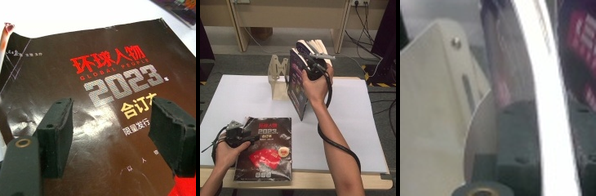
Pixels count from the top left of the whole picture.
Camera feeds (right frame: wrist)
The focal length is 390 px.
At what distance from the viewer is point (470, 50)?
1.061 feet

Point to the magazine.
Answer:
(527, 70)

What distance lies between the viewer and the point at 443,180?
14.42 inches

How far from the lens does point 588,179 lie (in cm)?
7.8

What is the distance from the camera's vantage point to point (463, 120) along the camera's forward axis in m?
0.376

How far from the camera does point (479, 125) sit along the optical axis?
0.824ft

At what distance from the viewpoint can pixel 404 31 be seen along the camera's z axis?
1530mm

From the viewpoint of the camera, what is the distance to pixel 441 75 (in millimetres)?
334
